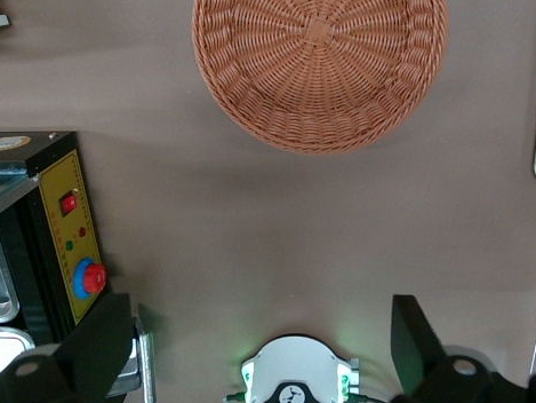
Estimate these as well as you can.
### how to center the jaws on the round reddish-brown wicker basket seen at x=321, y=10? left or right, up or down, how much
Report lengths in cm.
right: 4.4 cm / up: 16.8 cm

### Quick check: fingertips to the round reddish-brown wicker basket seen at x=321, y=10, along the approach axis, how far? Report lengths in cm.
41.4 cm

